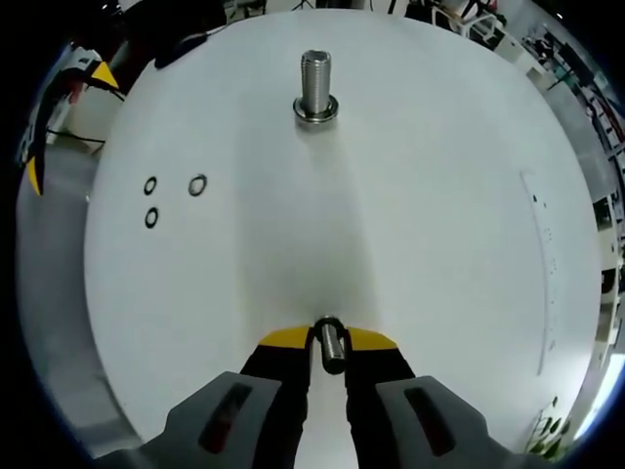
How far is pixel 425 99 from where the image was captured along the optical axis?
6.64 inches

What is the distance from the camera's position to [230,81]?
0.170m

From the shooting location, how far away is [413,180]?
0.149m

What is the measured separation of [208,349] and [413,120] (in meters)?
0.264

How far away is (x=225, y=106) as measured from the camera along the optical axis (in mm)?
161

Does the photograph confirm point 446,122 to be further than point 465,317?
Yes

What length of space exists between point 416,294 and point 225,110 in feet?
0.766

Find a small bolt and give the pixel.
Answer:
(331, 346)

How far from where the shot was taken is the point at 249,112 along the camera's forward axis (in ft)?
0.522

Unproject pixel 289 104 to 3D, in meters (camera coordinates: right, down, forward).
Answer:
(-0.028, -0.125, 0.161)

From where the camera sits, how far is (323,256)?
0.450ft

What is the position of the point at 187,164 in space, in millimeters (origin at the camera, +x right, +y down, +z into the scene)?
(-117, -67, 149)

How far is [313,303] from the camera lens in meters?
0.131

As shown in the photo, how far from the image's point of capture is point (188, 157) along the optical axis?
150mm

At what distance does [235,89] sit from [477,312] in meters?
0.317

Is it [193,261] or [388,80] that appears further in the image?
[388,80]

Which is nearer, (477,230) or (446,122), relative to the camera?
(477,230)

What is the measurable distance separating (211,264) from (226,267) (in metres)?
0.012
